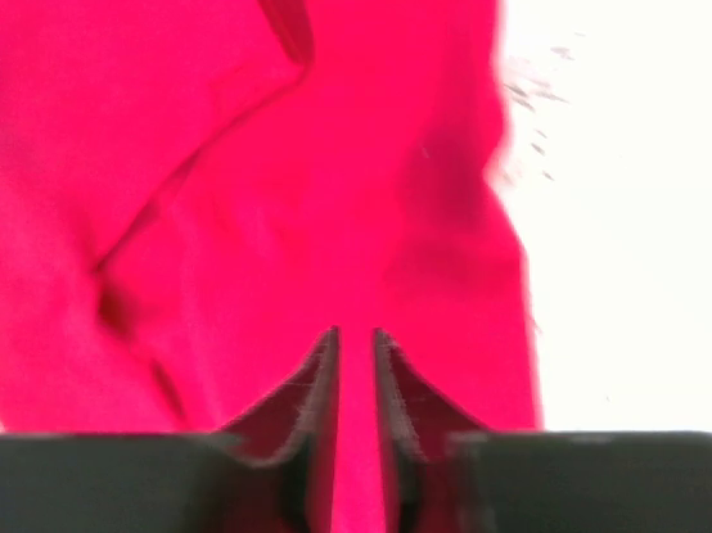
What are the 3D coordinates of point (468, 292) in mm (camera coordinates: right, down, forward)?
(39, 9, 174)

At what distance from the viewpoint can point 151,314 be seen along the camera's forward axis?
200 mm

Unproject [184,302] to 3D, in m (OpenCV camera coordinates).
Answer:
(-0.066, 0.014, 0.194)

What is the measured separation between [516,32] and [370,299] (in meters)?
0.099

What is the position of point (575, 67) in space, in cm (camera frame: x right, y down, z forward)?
(6.7, -6.1, 15.1)

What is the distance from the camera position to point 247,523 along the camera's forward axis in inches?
1.84

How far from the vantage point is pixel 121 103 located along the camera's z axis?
0.183 meters

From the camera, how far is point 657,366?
6.69 inches

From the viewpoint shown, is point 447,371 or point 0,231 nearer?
point 447,371

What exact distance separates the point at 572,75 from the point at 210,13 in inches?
4.68

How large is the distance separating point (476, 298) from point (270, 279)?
0.246ft

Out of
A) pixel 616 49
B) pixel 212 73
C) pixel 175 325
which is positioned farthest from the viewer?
pixel 175 325

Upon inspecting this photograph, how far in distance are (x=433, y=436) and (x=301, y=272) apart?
11.8 cm

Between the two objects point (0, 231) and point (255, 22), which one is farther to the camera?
point (0, 231)

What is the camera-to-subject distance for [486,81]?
0.515ft

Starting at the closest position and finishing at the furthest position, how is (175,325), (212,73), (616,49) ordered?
(616,49) → (212,73) → (175,325)

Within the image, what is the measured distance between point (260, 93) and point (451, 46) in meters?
0.065

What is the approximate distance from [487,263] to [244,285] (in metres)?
0.089

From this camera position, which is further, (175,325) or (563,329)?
(175,325)

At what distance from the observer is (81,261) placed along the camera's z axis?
20.0cm

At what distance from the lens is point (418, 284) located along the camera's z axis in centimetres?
17.7

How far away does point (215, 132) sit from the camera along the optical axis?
0.583 feet

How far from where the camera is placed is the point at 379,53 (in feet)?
0.524
